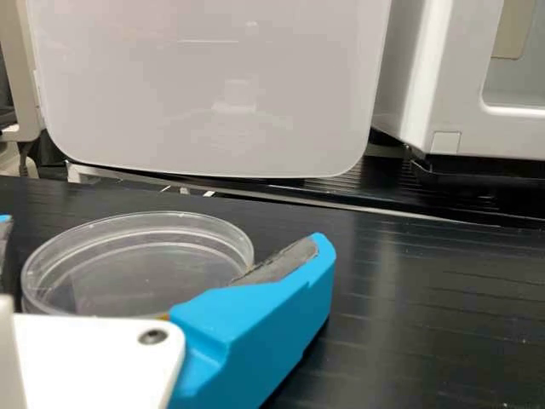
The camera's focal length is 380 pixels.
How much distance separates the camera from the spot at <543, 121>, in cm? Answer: Close to 27.7cm.
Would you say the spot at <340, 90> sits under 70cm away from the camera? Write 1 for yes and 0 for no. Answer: 1
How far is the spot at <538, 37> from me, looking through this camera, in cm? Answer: Looks like 49.9cm.
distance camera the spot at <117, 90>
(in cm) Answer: Depth: 32.3cm.
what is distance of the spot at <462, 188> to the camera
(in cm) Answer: Estimated at 28.8cm.
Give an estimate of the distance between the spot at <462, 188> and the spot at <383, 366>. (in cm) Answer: It comes to 18.8cm.
